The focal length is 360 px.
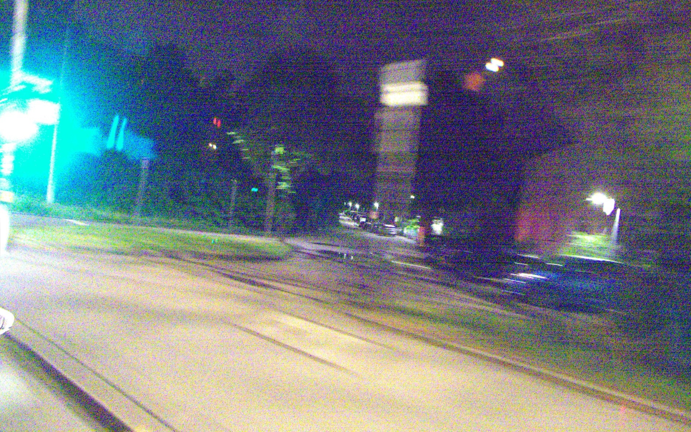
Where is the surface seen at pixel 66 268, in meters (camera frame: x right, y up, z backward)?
(-5.10, -0.75, -6.46)

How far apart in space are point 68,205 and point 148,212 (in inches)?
179

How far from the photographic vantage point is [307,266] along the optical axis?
11.9m

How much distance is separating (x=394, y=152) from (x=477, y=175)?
23.6 meters

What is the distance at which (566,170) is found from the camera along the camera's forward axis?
23587 mm

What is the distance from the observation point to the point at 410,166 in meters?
29.4

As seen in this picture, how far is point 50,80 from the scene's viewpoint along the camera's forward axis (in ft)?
21.4

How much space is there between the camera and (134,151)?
85.8 ft

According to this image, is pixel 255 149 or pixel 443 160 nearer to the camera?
pixel 255 149

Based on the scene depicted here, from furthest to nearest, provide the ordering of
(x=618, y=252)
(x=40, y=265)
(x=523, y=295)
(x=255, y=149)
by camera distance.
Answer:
(x=255, y=149), (x=523, y=295), (x=40, y=265), (x=618, y=252)

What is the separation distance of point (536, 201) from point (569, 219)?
4.29 metres

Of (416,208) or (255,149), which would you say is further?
(416,208)

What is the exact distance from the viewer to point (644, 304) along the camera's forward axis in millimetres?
5940

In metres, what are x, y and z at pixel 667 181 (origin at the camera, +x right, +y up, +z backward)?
(4.01, 0.53, -4.44)

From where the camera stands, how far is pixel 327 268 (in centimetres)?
1220

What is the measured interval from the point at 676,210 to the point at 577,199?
20356mm

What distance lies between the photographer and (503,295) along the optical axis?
1129 cm

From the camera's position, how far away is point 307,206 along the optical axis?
50.4 meters

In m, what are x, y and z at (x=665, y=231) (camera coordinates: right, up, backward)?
(4.36, -0.07, -4.86)

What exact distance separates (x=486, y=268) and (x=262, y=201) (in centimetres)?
2394

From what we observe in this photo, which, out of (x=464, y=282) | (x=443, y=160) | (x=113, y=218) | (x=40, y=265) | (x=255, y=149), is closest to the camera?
(x=40, y=265)

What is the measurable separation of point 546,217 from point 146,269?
25.9 m

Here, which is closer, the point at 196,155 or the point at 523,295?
the point at 523,295
